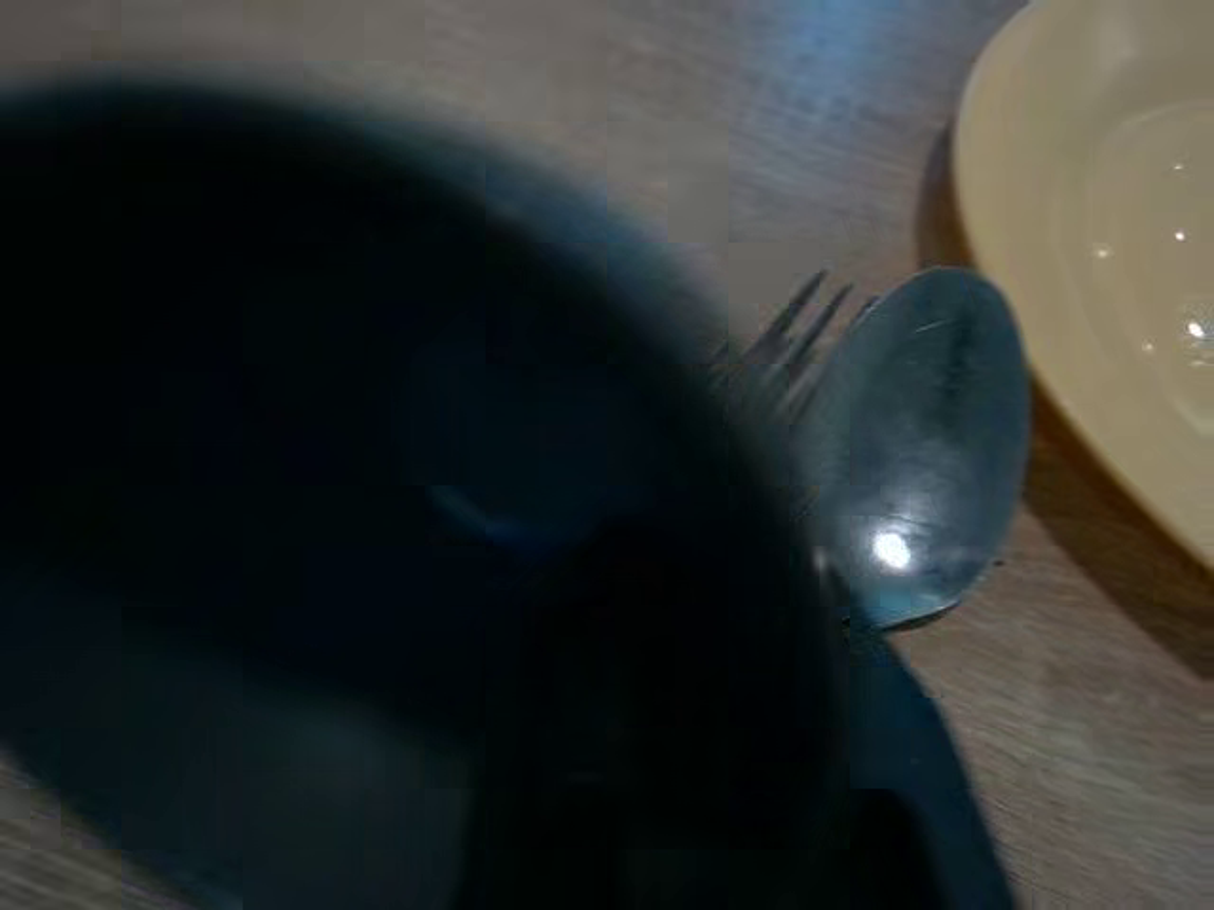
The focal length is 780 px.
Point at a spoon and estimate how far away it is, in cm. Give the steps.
Pixel: (911, 446)
Edge pixels: (886, 292), (954, 605)
Apparent span = sqrt((954 - 886)**2 + (605 - 292)**2) = 320 px
Physical span ~ 4.7 cm
Depth = focal length * physical span / apparent span = 780 * 4.7 / 320 = 11.5 cm
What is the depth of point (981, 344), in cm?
11.7
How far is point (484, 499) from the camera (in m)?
0.114
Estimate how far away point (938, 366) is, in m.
0.116
